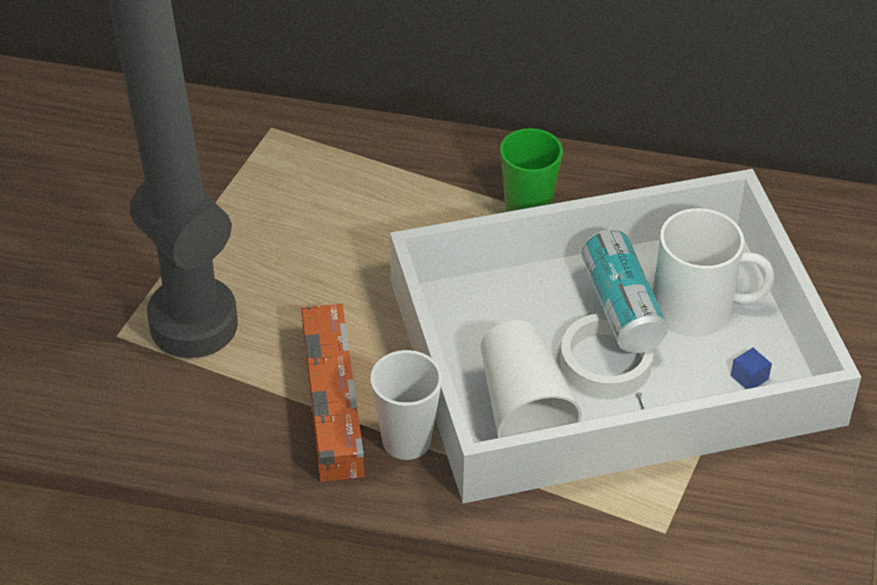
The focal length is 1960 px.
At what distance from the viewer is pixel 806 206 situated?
2.171 meters

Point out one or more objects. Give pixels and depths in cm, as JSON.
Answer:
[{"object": "can", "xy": [624, 292], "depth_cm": 197.4}]

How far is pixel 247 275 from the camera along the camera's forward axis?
6.861 feet

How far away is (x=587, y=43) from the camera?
2447 millimetres

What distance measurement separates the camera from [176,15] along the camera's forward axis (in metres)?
2.556

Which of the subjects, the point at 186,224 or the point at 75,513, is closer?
the point at 186,224

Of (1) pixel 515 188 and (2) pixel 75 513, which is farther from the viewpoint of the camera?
(2) pixel 75 513

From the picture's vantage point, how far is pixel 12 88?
2.290 meters

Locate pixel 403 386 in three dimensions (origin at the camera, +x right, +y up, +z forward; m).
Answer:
(-0.035, -0.092, 1.921)

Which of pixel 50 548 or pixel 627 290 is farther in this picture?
pixel 50 548

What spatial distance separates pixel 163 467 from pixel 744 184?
0.687m

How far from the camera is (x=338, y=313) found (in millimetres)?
2002

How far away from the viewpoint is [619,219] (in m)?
2.089

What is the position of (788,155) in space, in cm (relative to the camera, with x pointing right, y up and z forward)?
(45.0, 17.5, 251.4)

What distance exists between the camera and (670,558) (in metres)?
1.852

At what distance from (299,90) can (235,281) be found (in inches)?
22.94

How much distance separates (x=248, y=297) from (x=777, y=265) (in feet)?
1.826

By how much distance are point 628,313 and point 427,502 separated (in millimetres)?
279
